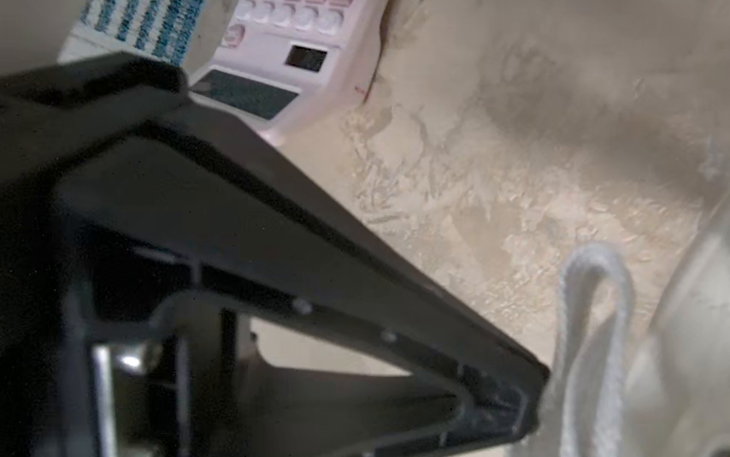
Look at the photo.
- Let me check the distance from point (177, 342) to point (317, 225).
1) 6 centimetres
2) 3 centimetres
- 2) 3 centimetres
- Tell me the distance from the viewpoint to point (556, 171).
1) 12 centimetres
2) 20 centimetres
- 2) 20 centimetres
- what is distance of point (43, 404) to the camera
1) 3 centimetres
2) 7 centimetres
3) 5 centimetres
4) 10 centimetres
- 4) 10 centimetres
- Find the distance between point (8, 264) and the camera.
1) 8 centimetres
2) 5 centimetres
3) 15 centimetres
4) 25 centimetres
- 1) 8 centimetres
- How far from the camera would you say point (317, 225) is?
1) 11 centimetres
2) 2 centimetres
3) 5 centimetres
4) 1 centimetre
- 1) 11 centimetres
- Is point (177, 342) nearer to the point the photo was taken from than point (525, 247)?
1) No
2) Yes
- 2) Yes
